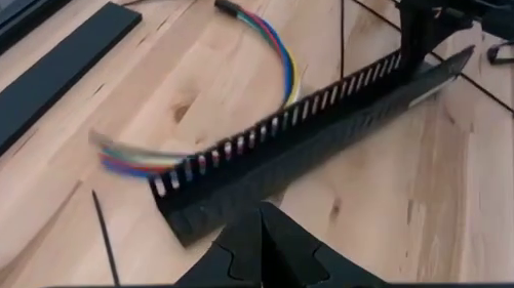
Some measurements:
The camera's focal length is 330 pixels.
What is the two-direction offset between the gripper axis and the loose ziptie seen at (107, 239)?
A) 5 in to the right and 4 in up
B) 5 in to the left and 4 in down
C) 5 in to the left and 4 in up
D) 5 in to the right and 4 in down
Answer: B
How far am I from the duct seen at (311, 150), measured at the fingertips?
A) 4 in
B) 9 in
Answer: B
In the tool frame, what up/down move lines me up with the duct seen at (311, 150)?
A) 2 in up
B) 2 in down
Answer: B
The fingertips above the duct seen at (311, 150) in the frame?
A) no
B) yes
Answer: A
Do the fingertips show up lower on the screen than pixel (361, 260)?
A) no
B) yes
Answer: A
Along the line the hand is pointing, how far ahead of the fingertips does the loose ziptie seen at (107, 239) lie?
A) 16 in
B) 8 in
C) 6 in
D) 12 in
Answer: C
